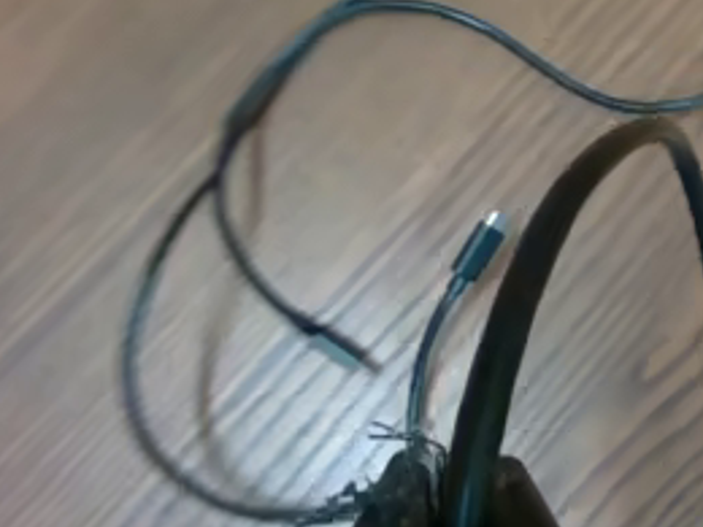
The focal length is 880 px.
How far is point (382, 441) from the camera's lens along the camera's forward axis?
0.369 meters

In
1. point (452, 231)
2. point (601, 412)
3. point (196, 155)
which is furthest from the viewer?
point (196, 155)

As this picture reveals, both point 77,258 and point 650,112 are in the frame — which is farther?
point 77,258

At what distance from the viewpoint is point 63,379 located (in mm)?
399

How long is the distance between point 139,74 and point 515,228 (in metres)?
0.190

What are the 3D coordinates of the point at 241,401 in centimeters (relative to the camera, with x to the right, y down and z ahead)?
(-4.4, 5.6, 38.3)

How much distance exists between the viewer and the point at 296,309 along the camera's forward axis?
0.386 metres

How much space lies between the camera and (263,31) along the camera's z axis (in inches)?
16.31

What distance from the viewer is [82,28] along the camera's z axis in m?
0.432

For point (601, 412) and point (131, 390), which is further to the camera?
point (131, 390)

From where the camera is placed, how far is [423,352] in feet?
1.217

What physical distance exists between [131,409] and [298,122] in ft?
0.465

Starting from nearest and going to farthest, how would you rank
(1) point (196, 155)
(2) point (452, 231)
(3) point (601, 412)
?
(3) point (601, 412) < (2) point (452, 231) < (1) point (196, 155)

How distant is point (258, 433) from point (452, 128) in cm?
15.4

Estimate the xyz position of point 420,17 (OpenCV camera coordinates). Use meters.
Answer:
(0.033, -0.115, 0.401)

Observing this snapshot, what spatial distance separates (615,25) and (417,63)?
93 mm

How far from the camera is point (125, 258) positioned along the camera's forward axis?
40.5 cm

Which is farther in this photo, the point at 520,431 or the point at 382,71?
the point at 382,71

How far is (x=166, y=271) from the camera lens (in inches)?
15.75

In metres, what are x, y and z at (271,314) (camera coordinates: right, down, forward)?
(-0.032, 0.021, 0.388)

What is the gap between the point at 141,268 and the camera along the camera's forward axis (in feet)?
1.321

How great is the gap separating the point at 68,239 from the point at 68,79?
0.254 feet

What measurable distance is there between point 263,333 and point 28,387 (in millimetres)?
103
